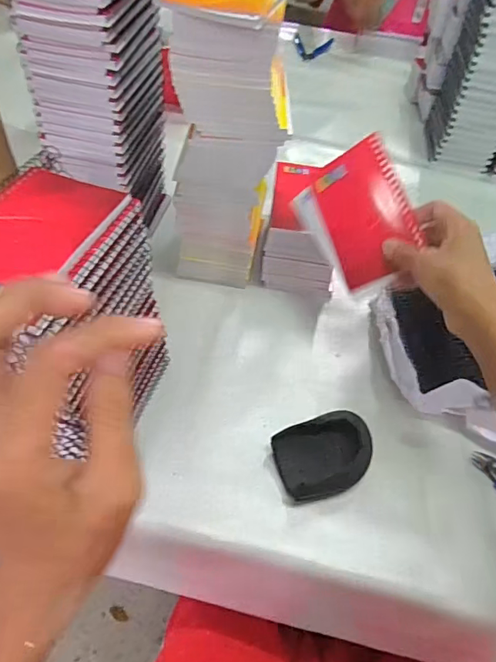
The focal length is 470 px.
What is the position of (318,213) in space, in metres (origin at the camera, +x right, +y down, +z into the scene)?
(0.070, -0.116, 0.464)

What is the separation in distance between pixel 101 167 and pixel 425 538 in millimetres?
464

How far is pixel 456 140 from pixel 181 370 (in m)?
0.566

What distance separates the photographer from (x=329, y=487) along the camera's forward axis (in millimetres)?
399

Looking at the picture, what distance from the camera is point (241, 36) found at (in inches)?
13.54

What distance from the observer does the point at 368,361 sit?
0.488 meters

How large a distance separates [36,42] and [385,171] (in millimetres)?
326

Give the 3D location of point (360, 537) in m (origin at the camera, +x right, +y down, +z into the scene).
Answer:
(0.092, 0.168, 0.382)

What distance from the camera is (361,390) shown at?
46.9 centimetres

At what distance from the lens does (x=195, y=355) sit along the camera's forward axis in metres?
0.480

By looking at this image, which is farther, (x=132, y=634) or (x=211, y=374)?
(x=132, y=634)

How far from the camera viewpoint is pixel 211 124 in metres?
0.404

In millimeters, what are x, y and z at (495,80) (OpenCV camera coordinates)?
(339, -343, 642)

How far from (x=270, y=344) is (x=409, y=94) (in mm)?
665

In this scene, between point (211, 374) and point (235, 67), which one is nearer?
point (235, 67)

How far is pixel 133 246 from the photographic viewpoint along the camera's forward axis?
0.350 metres

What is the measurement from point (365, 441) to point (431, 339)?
0.423 ft

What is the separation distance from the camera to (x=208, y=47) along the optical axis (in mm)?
354

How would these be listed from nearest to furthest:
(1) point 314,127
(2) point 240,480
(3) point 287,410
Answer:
(2) point 240,480 < (3) point 287,410 < (1) point 314,127

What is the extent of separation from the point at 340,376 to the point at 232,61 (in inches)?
11.85

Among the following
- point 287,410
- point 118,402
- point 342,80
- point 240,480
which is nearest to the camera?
point 118,402

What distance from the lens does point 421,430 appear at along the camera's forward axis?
17.45 inches

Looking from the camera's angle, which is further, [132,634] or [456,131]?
[132,634]
